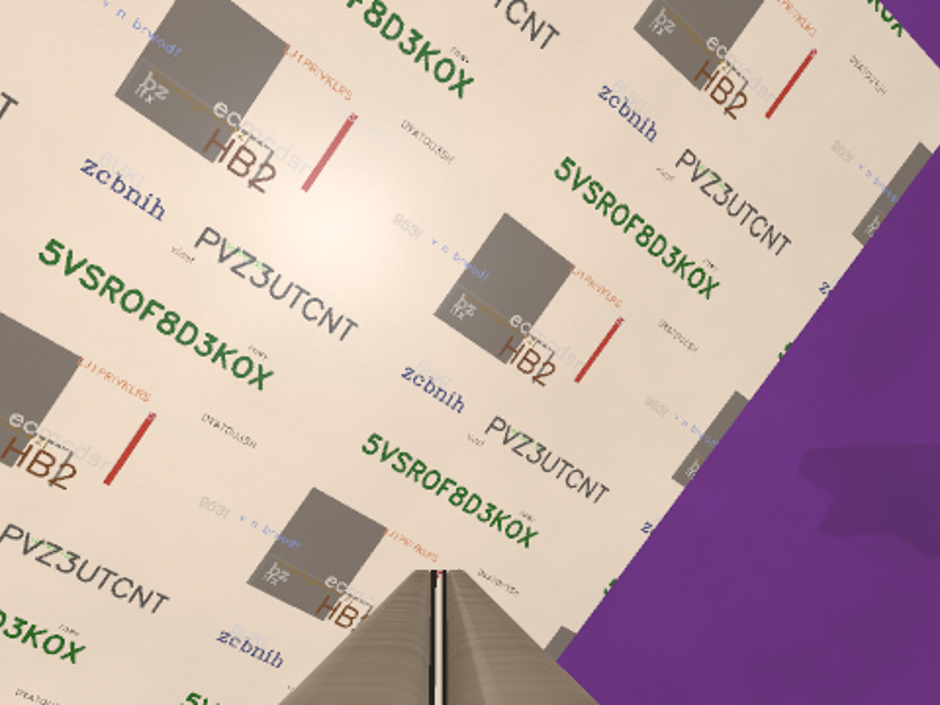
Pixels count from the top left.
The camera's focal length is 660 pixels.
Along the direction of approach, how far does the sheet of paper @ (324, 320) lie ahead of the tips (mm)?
Approximately 67 mm
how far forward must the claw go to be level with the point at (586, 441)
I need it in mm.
Approximately 72 mm
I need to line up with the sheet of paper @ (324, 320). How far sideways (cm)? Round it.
3 cm to the left
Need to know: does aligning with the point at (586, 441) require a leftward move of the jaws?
Nope
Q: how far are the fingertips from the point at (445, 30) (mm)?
Approximately 125 mm
